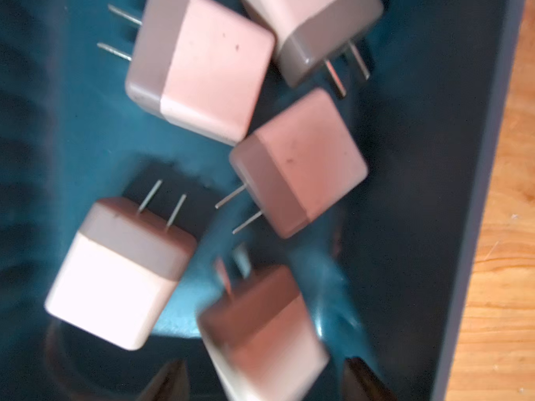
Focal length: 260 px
claw alignment to the pink plugs at pixel <205, 66> - 0.9 in left, 3.6 in up.
axial distance tip to the pink plugs at pixel <205, 66> - 1.8 in.
